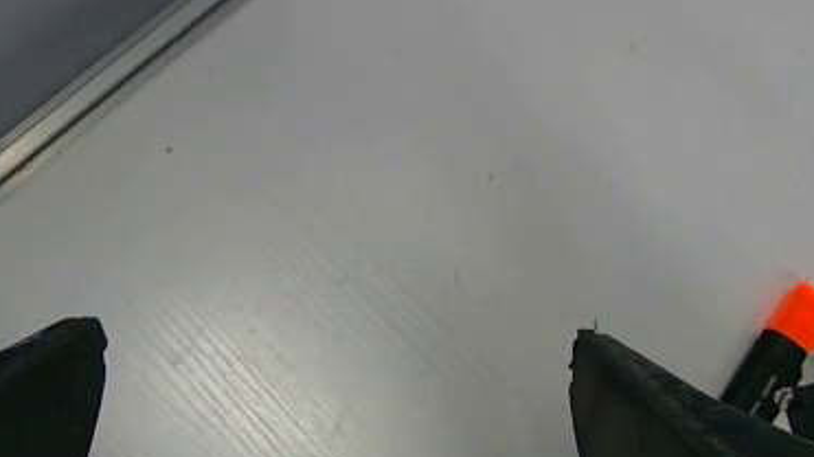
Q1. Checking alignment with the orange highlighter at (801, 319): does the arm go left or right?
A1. Right

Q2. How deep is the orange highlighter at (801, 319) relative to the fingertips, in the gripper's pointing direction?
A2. Approx. 15.9cm

